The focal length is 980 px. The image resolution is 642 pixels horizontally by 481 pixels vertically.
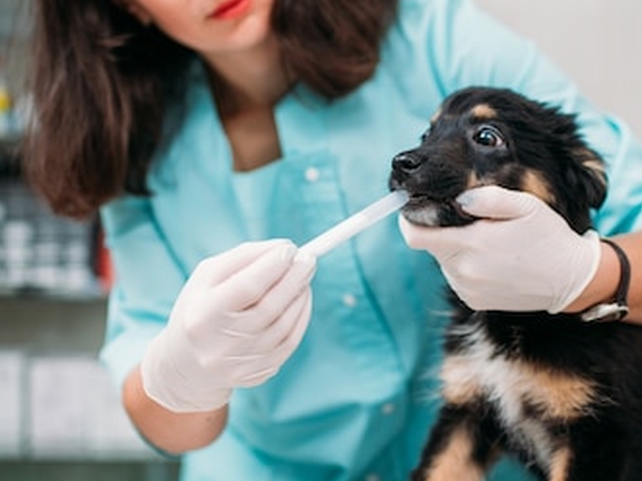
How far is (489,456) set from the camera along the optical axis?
121 centimetres

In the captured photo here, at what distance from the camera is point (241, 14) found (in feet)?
4.49

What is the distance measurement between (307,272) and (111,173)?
514mm

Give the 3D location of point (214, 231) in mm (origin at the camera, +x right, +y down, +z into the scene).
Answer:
(-167, -13, 1554)

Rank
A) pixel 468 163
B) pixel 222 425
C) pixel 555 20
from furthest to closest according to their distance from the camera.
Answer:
pixel 555 20 > pixel 222 425 > pixel 468 163

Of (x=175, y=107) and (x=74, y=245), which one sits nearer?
(x=175, y=107)

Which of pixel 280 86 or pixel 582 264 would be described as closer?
pixel 582 264

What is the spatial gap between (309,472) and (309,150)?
1.74 feet

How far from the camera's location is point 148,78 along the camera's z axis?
156cm

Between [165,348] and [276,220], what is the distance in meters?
0.38

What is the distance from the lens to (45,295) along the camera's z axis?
3.23 m

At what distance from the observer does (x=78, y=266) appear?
3241mm

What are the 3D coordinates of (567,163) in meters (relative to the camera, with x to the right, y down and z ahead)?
(0.28, -0.09, 1.10)

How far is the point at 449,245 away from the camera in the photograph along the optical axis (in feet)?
3.30

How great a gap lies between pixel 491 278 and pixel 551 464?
263 millimetres

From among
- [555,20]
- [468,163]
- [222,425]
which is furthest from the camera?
[555,20]

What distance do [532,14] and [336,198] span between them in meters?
2.04

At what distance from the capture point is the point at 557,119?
1.11 metres

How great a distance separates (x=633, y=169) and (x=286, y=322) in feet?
1.72

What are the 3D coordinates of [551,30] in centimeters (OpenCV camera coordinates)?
(77, -70, 324)

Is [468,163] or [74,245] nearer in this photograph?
[468,163]

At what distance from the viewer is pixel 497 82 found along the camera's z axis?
4.58 ft

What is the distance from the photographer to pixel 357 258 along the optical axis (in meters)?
1.44
